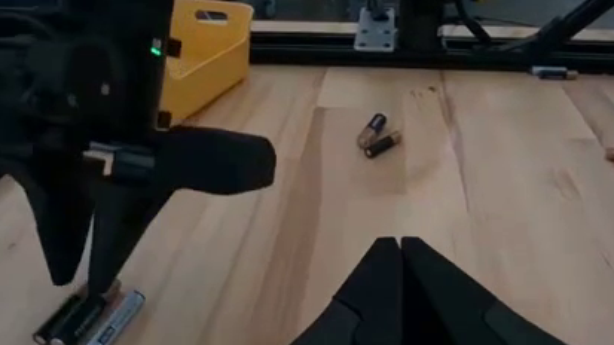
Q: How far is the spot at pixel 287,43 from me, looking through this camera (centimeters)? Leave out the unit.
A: 64.0
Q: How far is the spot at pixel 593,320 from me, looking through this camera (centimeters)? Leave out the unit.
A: 26.4
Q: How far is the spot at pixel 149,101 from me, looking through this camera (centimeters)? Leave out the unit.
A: 25.7
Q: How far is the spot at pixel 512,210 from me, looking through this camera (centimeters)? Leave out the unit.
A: 35.2
